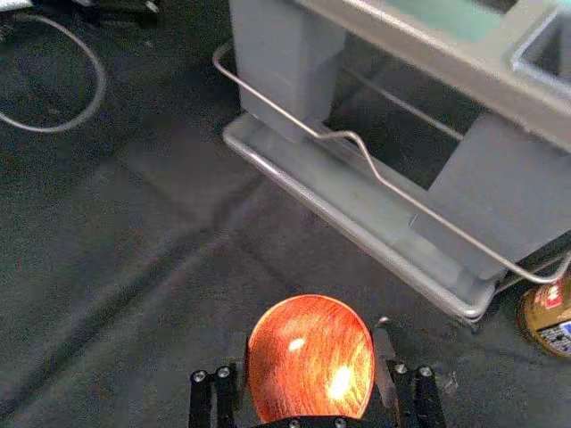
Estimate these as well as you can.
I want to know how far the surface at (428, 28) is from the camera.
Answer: 13.0 cm
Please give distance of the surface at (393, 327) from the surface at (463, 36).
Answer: 17.8 cm
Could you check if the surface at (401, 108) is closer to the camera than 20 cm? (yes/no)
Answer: No
